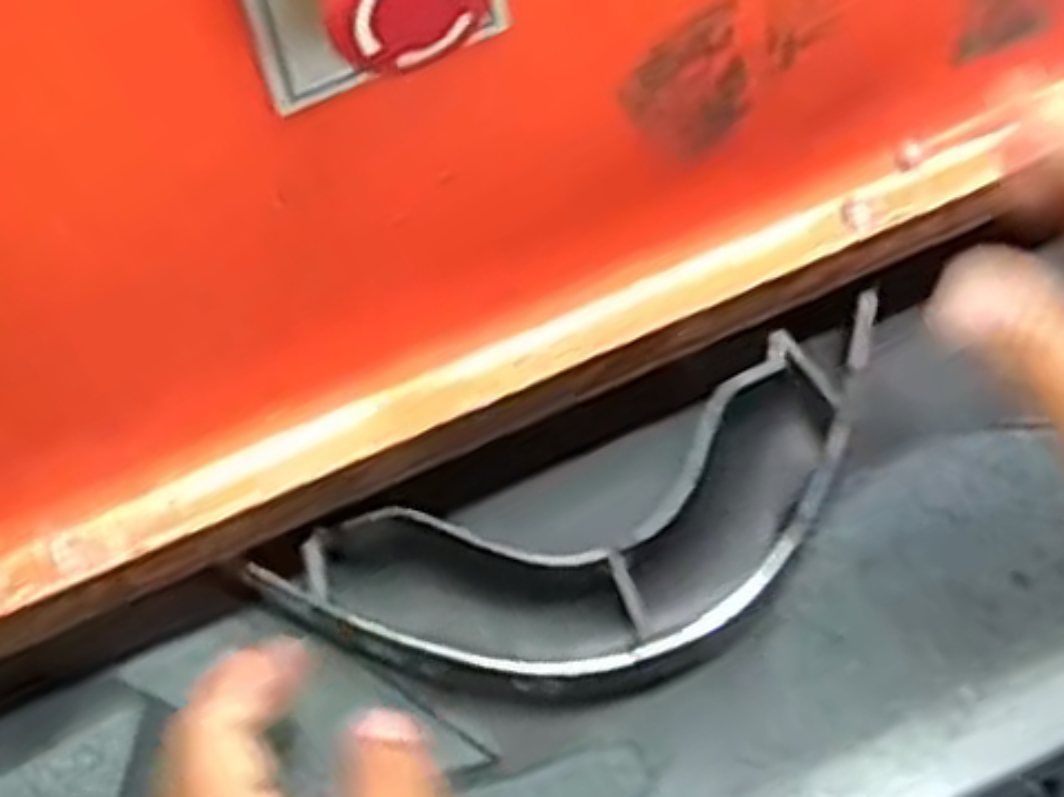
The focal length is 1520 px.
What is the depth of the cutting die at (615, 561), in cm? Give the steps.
Edge pixels: (231, 574), (878, 292)
Real span ≈ 23.7 cm
Span in pixels = sqrt((878 - 231)^2 + (574 - 292)^2) = 706 px
Distance from the camera = focal length * real span / span in pixels = 1520 * 23.7 / 706 = 51.0 cm
